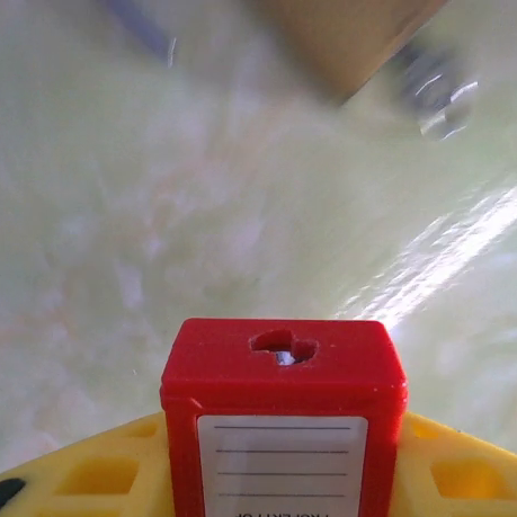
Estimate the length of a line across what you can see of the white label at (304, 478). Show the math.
True span: about 2.6 cm
Endpoints: (203, 478), (360, 478)
Apparent span = 360 - 203 = 157 px
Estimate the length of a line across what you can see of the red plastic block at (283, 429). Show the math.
True span: about 3.6 cm
Endpoints: (168, 429), (399, 429)
Apparent span = 399 - 168 = 231 px
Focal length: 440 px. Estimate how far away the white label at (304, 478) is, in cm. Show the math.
Distance from the camera = focal length * true span / apparent span = 440 * 2.6 / 157 = 7.3 cm
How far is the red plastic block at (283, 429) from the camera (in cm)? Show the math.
Distance from the camera = focal length * true span / apparent span = 440 * 3.6 / 231 = 6.9 cm
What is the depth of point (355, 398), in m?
0.07
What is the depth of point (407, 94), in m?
0.13
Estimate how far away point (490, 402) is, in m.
0.15
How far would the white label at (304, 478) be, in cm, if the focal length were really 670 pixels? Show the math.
Distance from the camera = focal length * true span / apparent span = 670 * 2.6 / 157 = 11.1 cm
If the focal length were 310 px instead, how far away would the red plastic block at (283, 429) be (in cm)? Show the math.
Distance from the camera = focal length * true span / apparent span = 310 * 3.6 / 231 = 4.8 cm
